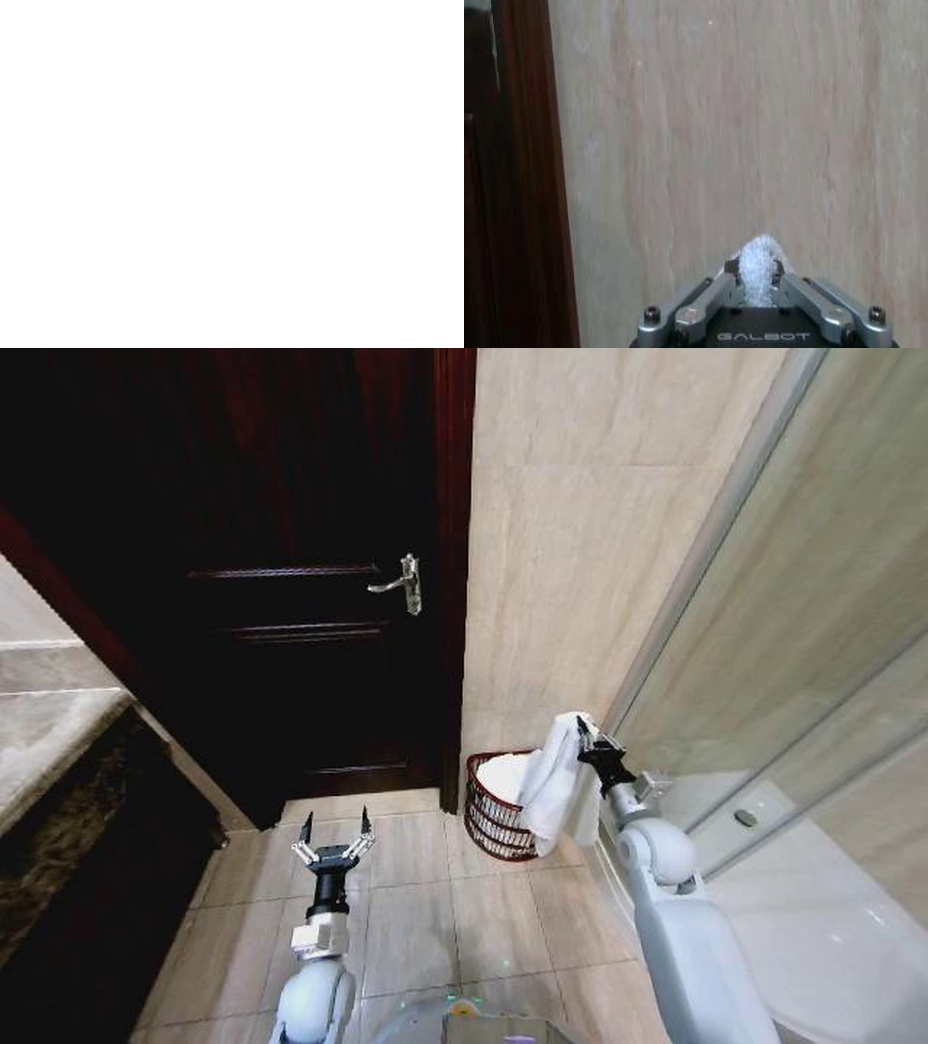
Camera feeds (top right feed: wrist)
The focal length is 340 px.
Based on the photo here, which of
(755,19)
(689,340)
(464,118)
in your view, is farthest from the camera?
(464,118)

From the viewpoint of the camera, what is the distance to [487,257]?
23.63 inches

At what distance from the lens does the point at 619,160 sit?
1.518 feet

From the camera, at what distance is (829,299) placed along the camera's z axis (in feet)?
0.474

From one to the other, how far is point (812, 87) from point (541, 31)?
352 millimetres

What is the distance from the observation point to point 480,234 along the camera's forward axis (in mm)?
597

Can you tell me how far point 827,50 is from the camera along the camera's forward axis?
427 millimetres

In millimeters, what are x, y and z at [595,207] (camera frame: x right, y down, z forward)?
(-134, 33, 471)

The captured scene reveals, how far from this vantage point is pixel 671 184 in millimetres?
460

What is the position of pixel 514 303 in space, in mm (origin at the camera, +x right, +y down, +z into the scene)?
(-302, 162, 603)

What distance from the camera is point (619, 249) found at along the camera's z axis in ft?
1.555

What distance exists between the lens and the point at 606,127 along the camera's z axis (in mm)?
460

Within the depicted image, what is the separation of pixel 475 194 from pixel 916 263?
693mm

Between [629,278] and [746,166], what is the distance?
20.0 centimetres

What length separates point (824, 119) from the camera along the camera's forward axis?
43.6 cm

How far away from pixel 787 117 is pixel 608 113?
241 mm

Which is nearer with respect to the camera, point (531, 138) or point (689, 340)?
point (689, 340)

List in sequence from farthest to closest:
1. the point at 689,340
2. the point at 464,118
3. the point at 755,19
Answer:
the point at 464,118 > the point at 755,19 > the point at 689,340

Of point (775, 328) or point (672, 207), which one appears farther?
point (672, 207)

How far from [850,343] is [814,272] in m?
0.356

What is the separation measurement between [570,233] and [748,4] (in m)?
0.333

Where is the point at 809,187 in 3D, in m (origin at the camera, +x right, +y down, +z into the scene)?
(0.159, 0.014, 0.446)

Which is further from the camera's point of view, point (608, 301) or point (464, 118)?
point (464, 118)
